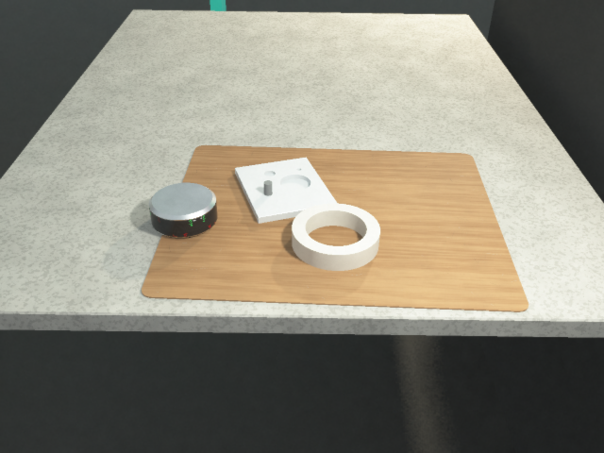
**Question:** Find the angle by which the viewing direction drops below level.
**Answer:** 36°.

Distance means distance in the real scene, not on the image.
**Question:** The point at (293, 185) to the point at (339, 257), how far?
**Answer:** 0.19 m.

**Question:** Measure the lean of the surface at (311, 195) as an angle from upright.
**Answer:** 90°.

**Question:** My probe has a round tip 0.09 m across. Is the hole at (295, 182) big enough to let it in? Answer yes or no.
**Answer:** No.

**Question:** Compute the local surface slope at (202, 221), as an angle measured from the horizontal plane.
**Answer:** 90°.

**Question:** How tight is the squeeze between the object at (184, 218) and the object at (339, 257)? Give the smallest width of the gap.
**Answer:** 0.10 m.

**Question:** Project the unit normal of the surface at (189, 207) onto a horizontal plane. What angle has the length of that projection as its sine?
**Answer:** 0°.

